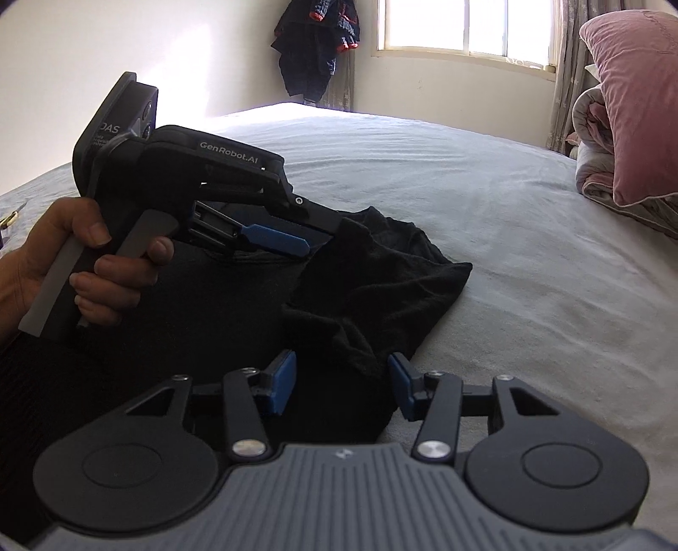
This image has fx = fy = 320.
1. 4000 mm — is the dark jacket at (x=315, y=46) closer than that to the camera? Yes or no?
yes
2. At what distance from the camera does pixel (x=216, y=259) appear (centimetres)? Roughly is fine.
Somewhere near 25 cm.
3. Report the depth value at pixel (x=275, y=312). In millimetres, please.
It's 178 mm away.
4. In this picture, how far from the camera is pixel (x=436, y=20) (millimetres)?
It's roughly 1709 mm from the lens.
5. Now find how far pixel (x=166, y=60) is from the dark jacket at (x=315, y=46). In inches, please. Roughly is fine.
They're about 42 in apart.
